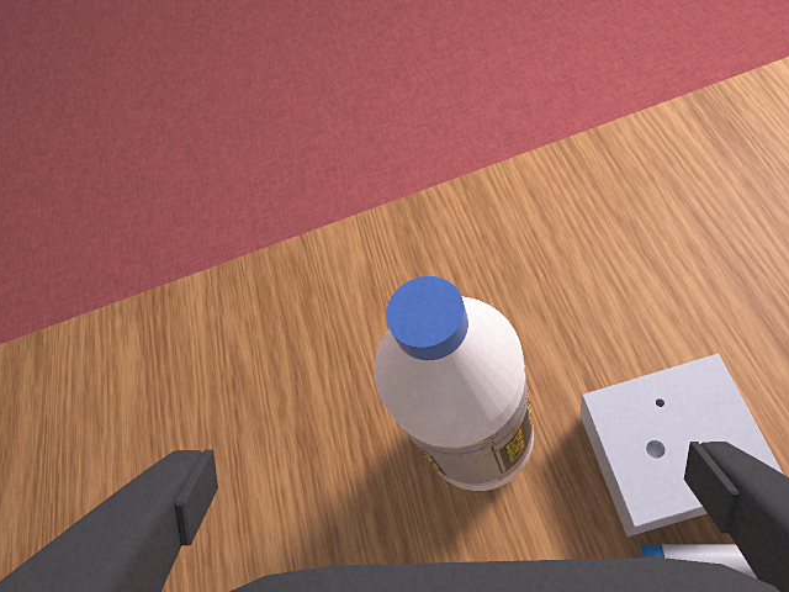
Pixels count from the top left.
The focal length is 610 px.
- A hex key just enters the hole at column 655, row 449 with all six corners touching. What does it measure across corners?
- 9 millimetres
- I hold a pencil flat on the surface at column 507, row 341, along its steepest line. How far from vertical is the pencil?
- 31 deg
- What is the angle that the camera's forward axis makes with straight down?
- 32 deg
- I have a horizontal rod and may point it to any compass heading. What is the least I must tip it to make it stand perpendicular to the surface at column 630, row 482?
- 90 deg
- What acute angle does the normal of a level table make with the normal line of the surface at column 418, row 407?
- 59 deg
